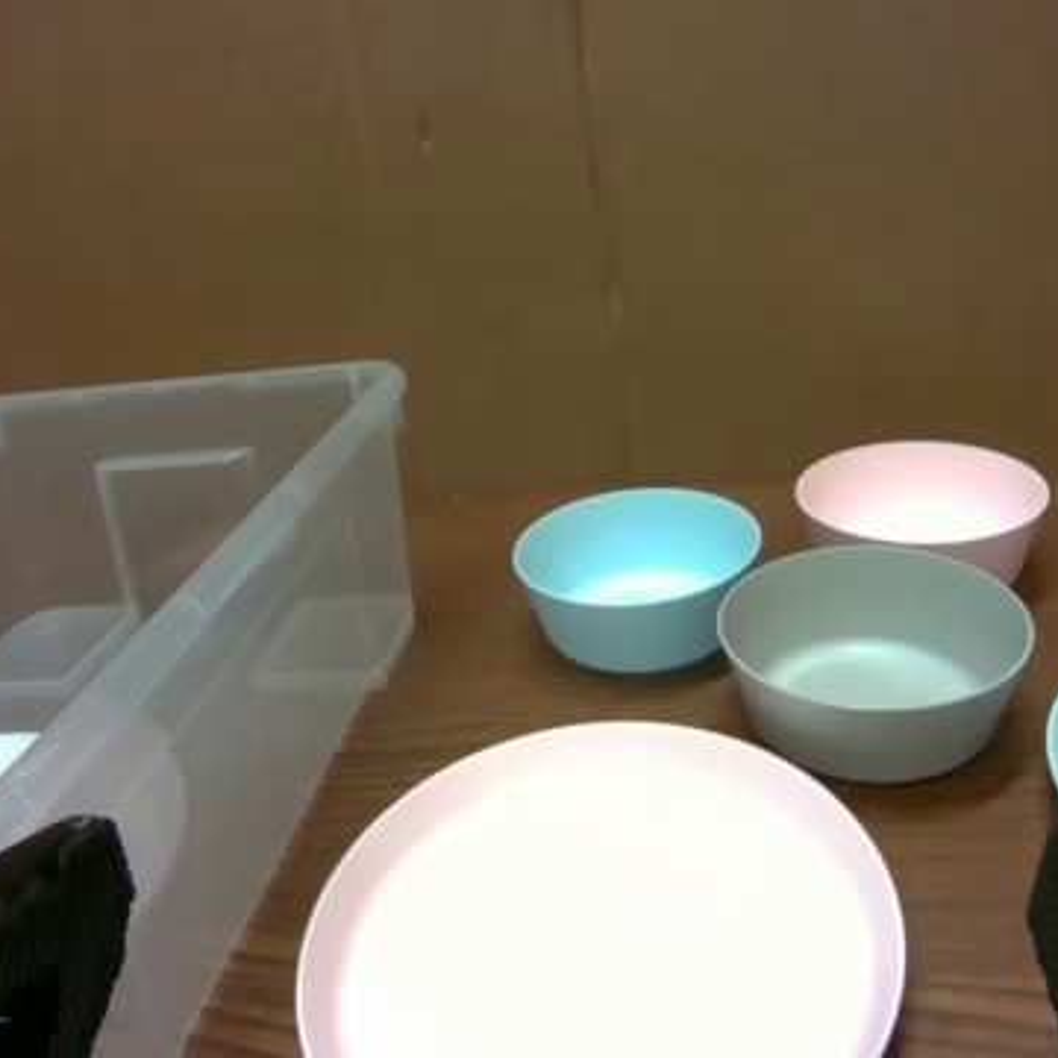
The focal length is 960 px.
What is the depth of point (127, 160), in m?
0.60
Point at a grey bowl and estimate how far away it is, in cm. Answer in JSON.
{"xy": [874, 633], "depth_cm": 43.2}
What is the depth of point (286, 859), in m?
0.36
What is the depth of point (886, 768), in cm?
35.0
